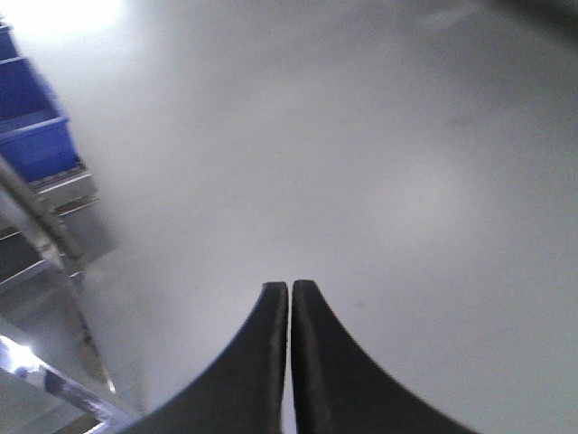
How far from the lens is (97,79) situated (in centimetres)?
186.4

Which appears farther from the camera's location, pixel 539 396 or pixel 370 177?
pixel 370 177

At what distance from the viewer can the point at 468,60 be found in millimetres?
1803

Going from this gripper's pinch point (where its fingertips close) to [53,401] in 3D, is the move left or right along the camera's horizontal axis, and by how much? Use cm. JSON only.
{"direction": "left", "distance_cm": 54.6}

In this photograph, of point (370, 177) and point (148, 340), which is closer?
point (148, 340)

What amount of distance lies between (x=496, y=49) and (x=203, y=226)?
1.385m

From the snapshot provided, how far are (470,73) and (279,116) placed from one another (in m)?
0.761

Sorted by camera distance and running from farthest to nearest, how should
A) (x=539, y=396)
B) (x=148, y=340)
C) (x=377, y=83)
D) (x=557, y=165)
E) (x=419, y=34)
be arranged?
(x=419, y=34) → (x=377, y=83) → (x=557, y=165) → (x=148, y=340) → (x=539, y=396)

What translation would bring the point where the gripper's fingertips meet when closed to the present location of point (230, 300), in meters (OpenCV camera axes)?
(-0.151, 0.237, 1.081)

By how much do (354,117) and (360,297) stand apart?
734 mm

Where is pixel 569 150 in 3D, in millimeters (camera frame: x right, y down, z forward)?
(874, -156, 1394)

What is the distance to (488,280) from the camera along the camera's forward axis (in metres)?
1.191

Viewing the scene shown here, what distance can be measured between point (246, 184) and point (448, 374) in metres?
0.806

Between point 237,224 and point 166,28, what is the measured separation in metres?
1.209

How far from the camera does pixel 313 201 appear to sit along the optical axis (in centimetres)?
140.6

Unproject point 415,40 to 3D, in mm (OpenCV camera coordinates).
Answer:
(549, -685, 1917)

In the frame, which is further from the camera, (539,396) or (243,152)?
(243,152)

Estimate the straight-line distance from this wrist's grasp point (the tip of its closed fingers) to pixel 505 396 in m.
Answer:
1.102

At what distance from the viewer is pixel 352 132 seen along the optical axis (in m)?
1.602

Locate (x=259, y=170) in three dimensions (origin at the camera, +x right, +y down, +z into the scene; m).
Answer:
(-0.092, -0.104, 1.514)

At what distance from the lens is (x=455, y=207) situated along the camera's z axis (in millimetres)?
1355

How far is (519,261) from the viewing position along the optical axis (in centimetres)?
122.3

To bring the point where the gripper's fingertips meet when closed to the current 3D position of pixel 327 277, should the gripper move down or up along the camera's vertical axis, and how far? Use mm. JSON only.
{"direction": "down", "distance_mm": 144}

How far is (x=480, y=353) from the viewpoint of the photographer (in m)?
1.078

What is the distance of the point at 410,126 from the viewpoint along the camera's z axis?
1.599 meters

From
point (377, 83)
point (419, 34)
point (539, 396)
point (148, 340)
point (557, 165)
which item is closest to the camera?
point (539, 396)

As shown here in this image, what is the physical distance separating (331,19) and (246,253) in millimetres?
1308
